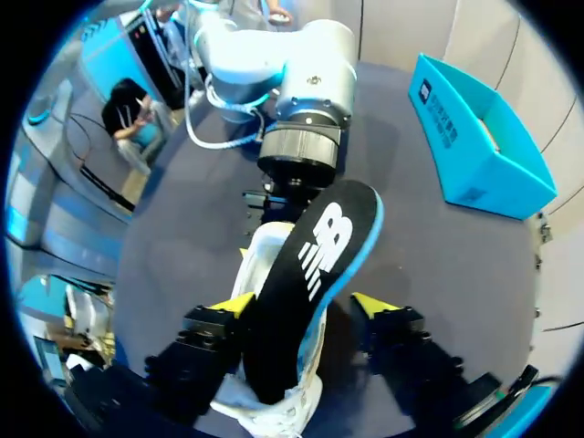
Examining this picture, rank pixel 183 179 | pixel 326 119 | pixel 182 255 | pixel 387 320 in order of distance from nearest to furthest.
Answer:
pixel 387 320, pixel 326 119, pixel 182 255, pixel 183 179

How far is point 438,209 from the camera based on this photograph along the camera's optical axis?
26.5 centimetres

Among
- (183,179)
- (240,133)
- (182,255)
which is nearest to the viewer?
(182,255)

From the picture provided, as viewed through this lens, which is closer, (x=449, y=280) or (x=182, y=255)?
(x=449, y=280)

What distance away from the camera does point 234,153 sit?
33.7cm

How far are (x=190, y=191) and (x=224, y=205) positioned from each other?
0.094 metres

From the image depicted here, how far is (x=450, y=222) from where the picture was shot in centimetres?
25.4

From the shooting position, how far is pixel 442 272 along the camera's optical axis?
0.227 m

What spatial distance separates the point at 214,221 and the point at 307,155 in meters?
0.218

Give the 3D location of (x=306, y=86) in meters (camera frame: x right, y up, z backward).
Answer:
(0.001, 0.149, -0.169)

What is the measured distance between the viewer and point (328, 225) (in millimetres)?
106

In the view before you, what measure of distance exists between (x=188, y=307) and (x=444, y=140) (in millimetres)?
514

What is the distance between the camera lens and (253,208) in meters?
0.217

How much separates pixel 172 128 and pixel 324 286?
2049mm

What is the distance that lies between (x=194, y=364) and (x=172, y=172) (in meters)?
0.421

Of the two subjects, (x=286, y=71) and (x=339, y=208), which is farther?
(x=286, y=71)

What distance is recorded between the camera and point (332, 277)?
0.301 ft

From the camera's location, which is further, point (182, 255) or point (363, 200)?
point (182, 255)

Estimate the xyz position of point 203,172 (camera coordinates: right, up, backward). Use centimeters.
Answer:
(-19.7, 10.2, -32.8)

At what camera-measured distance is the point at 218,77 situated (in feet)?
0.586

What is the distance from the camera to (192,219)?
291mm

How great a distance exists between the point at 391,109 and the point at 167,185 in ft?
1.755

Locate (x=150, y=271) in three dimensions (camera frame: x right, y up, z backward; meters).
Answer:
(-0.285, -0.087, -0.261)
